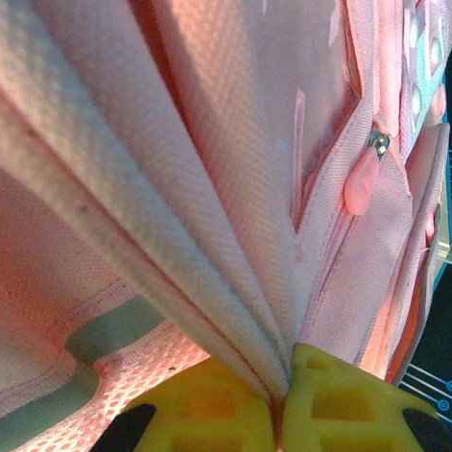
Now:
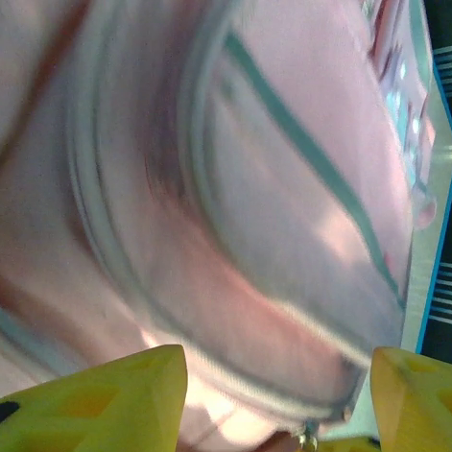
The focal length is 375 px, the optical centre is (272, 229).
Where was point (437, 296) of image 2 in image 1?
hidden
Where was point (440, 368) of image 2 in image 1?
on the gripper
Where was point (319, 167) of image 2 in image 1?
hidden
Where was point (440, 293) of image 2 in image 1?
hidden
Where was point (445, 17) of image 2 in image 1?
out of view
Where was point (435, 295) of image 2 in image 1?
hidden
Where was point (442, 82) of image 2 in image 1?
out of view
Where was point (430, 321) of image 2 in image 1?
hidden
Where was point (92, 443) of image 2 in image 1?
on the gripper
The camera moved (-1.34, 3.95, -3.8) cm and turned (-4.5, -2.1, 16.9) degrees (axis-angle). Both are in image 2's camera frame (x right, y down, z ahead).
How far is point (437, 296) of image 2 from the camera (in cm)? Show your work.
Same point in image 1: hidden, so can't triangulate
Depth by eye ≈ 74.8 cm
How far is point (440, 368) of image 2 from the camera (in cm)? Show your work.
Same point in image 1: it moves with the camera, so can't triangulate
Depth by eye ≈ 7.6 cm
